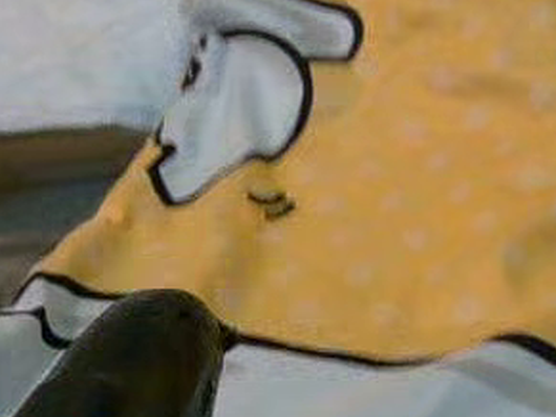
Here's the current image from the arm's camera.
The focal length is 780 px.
the spot at pixel <255, 171> distance from viewpoint (inches)	14.1
depth at the spot at pixel <253, 121> (inches)	14.9
further back: the spot at pixel <411, 54> or the spot at pixel <400, 303>	spot at pixel <411, 54>
the spot at pixel <375, 18> vs the spot at pixel <532, 312> nearer camera	spot at pixel <532, 312>
estimated depth of the spot at pixel <199, 268> (inches)	12.9
